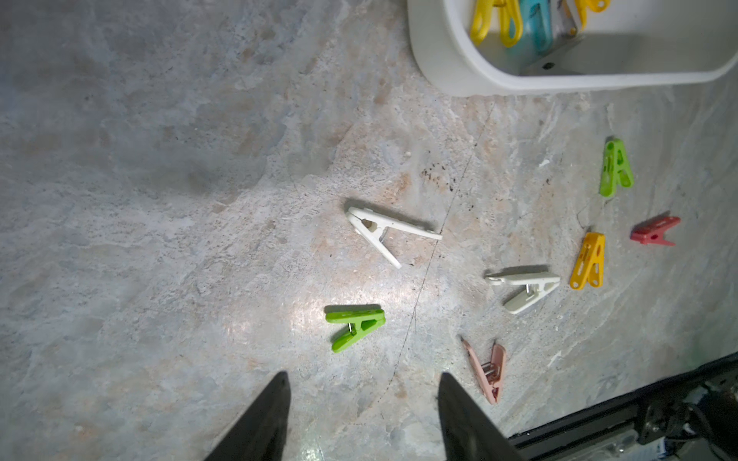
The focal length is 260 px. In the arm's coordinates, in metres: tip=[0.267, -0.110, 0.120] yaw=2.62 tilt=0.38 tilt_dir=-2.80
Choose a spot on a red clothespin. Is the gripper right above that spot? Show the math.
Red clothespin: pixel (649, 234)
Spot straight below the gripper: (328, 276)
Error right in the image ≈ 0.338 m
Error up in the image ≈ 0.016 m
Image right, in the arm's axes = (cos(yaw), sin(yaw)) = (cos(2.62), sin(2.62)) = (-0.867, 0.498)
Image up, in the arm's axes = (-sin(yaw), cos(yaw)) = (-0.498, -0.867)
Move = error right × image right + error up × image up = 0.338 × (-0.867, 0.498) + 0.016 × (-0.498, -0.867) = (-0.301, 0.154) m
New position = tip + move = (0.267, -0.110) + (-0.301, 0.154) = (-0.034, 0.044) m
Length of the move = √((-0.301)² + 0.154²) = 0.338 m
Lined up (within 0.02 m)? 0.338 ≥ 0.02, so no
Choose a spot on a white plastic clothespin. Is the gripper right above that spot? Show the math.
White plastic clothespin: pixel (380, 221)
Spot straight below the gripper: (328, 276)
Error right in the image ≈ 0.039 m
Error up in the image ≈ 0.041 m
Image right, in the arm's axes = (cos(yaw), sin(yaw)) = (cos(2.62), sin(2.62)) = (-0.867, 0.498)
Image up, in the arm's axes = (-sin(yaw), cos(yaw)) = (-0.498, -0.867)
Move = error right × image right + error up × image up = 0.039 × (-0.867, 0.498) + 0.041 × (-0.498, -0.867) = (-0.054, -0.016) m
New position = tip + move = (0.267, -0.110) + (-0.054, -0.016) = (0.213, -0.126) m
Length of the move = √((-0.054)² + (-0.016)²) = 0.056 m
Lined up (within 0.02 m)? 0.056 ≥ 0.02, so no
